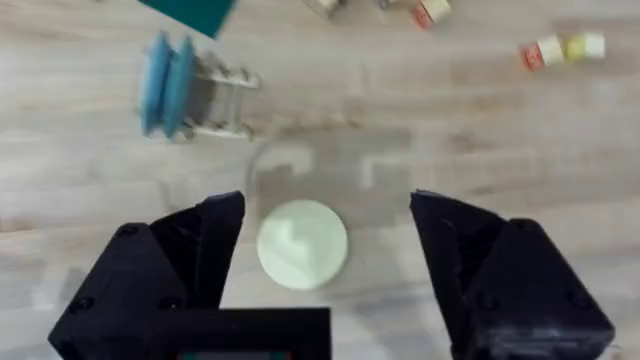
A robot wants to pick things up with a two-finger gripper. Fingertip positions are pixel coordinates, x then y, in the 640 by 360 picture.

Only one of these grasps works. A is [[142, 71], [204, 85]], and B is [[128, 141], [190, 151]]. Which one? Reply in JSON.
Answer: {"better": "A", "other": "misses"}

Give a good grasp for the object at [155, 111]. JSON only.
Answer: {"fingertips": [[141, 56], [196, 121]]}

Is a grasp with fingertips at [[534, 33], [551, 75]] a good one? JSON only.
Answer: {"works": true}

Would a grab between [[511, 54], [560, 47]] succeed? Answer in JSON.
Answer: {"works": true}

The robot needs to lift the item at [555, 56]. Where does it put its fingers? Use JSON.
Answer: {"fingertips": [[525, 35], [543, 80]]}

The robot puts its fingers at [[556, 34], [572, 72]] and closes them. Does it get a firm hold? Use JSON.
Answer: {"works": false, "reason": "slips"}

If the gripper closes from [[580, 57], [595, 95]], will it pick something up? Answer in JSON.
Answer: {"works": false, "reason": "finger_hits_object"}

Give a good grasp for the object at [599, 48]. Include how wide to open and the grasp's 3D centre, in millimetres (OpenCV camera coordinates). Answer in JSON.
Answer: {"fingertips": [[572, 30], [587, 68]], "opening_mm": 59, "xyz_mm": [364, -179, 520]}

